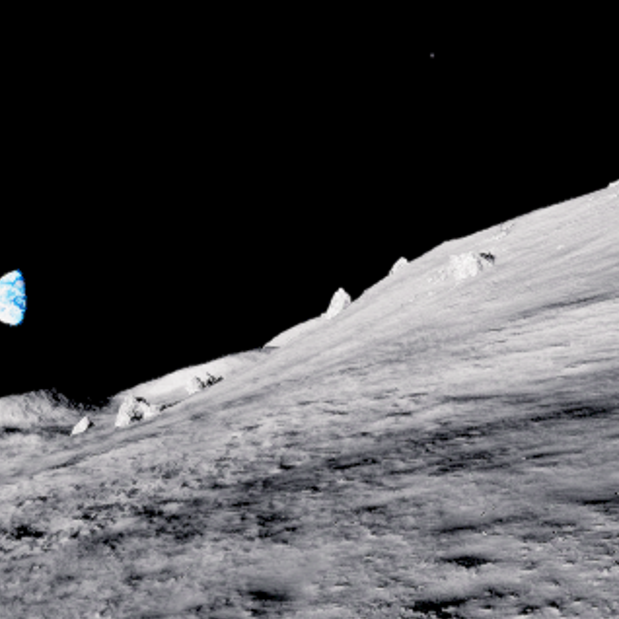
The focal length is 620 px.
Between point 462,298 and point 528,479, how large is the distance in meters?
39.9

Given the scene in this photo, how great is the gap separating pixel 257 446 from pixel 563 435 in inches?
476

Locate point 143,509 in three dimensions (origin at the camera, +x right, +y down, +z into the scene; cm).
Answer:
(-466, 558, 1658)

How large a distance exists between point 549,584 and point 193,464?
17.8m

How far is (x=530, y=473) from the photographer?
9.97 metres

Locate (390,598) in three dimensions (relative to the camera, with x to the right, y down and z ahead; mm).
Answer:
(786, 3059, 6737)

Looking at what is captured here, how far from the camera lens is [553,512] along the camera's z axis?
806 cm

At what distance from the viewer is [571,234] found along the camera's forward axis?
52.6 metres

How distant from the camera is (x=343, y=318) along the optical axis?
71.2m

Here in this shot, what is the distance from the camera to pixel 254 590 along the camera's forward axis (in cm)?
800

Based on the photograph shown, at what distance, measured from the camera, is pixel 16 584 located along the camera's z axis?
11.9m

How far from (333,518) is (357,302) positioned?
218 feet

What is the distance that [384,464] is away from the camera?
1360 centimetres

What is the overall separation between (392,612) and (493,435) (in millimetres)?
7625

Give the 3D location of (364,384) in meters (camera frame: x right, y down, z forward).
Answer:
(2.22, 3.45, 28.57)

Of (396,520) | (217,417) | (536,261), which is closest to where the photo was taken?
(396,520)

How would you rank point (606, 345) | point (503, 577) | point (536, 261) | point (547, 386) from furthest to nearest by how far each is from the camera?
point (536, 261) > point (606, 345) > point (547, 386) > point (503, 577)

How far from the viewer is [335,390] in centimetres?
2993

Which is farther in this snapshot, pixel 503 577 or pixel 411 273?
pixel 411 273

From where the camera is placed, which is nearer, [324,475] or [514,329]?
[324,475]

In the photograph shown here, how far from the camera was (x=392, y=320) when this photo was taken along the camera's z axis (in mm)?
55207

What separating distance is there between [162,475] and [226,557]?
12996 mm

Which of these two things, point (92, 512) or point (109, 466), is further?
point (109, 466)
